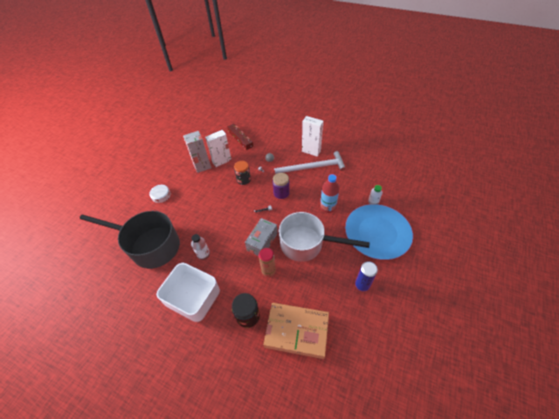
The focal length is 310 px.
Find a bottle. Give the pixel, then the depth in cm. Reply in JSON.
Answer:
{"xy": [329, 195], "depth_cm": 122.2}

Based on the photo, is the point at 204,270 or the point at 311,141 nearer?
the point at 204,270

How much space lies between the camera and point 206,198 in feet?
4.564

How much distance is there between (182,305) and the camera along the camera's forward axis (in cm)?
109.1

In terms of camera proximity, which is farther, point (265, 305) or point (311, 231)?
point (311, 231)

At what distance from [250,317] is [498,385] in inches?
30.29

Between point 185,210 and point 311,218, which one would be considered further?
point 185,210

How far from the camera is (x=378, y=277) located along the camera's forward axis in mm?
1132

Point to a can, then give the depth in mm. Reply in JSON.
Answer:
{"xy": [267, 262], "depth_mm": 1050}

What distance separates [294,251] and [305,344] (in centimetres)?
31.5

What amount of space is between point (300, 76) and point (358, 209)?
1115mm

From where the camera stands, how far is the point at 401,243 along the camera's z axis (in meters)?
1.200

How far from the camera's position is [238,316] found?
960 mm

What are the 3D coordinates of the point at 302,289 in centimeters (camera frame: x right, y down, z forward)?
(8.4, 29.1, 111.5)

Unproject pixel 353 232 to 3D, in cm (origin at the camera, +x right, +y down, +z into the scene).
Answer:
(29.9, 9.4, 123.9)

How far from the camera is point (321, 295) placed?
1099 millimetres

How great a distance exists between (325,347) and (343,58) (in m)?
1.889

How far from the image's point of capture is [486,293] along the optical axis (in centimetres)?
108.0

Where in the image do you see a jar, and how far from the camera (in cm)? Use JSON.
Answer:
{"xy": [280, 186], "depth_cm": 130.3}

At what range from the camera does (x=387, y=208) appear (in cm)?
130.0
